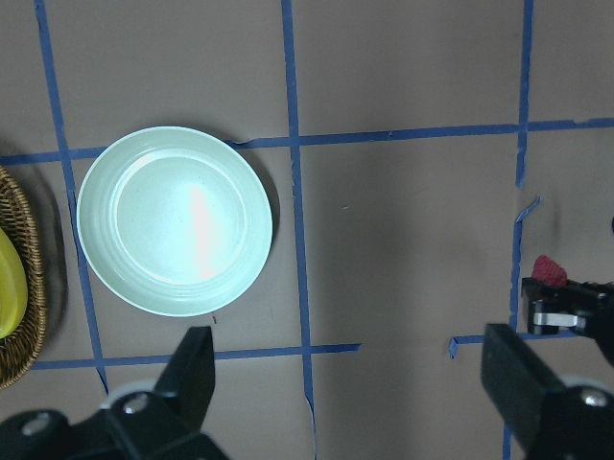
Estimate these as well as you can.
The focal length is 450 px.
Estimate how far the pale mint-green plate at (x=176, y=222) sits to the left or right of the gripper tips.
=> 16.6 centimetres left
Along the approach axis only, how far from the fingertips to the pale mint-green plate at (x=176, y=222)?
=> 31.6 centimetres
